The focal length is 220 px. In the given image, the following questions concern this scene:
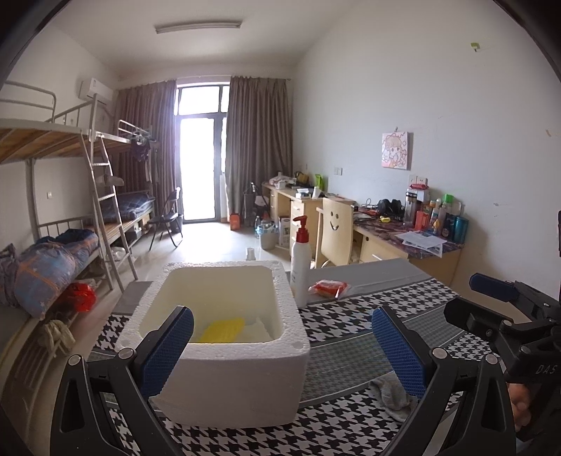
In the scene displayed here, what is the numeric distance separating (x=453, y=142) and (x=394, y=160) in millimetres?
564

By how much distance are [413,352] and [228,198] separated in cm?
380.6

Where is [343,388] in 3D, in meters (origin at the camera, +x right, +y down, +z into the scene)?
(0.093, 0.218, 0.264)

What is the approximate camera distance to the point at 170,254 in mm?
2465

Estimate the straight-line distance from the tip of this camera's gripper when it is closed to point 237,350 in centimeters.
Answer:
6.4

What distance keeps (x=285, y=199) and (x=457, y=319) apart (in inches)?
105.36

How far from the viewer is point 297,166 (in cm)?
350.1

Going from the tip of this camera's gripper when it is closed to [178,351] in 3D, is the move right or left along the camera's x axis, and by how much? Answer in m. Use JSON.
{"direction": "left", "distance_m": 0.048}

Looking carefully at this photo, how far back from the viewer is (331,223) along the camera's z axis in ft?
4.568

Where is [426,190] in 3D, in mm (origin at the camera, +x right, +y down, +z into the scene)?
(948, -351, 1165)

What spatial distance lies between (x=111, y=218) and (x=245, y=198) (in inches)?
80.14

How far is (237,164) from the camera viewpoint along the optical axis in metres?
3.513

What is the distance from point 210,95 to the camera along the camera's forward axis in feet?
10.122

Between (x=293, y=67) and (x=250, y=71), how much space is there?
0.837 meters

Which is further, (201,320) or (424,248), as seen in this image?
(424,248)

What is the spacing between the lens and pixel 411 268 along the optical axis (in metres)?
0.652

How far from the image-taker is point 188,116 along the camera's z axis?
3076mm

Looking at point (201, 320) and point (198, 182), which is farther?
point (198, 182)

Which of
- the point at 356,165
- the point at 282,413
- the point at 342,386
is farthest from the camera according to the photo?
the point at 356,165

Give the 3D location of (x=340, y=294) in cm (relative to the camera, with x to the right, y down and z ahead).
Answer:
(13.8, 11.8, 48.9)

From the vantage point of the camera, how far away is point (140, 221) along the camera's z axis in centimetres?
272.9

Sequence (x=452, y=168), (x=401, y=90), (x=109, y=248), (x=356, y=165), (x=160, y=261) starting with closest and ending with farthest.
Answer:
(x=452, y=168)
(x=401, y=90)
(x=109, y=248)
(x=356, y=165)
(x=160, y=261)

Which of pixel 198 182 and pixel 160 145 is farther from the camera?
pixel 198 182

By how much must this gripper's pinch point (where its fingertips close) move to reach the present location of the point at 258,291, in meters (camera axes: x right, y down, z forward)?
(-0.034, 0.032, 0.169)

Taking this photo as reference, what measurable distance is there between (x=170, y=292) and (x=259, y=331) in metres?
0.131

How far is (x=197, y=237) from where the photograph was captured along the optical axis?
3.074m

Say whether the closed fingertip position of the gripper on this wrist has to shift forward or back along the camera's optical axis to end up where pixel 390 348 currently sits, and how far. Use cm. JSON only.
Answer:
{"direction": "back", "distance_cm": 4.9}
